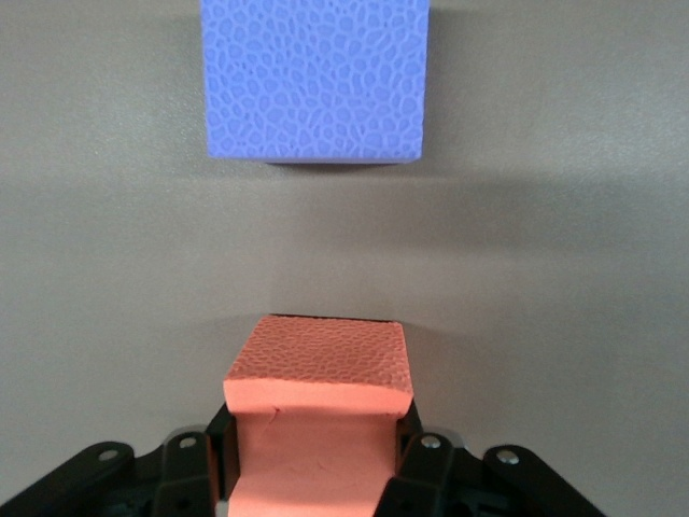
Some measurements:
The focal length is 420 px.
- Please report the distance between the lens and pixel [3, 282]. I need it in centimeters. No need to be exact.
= 19
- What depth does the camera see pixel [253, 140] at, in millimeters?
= 115
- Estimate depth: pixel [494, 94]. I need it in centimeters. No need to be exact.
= 16
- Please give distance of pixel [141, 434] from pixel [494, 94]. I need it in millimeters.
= 224
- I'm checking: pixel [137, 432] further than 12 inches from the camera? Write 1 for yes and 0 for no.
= 0
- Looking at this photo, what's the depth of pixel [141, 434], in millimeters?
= 205
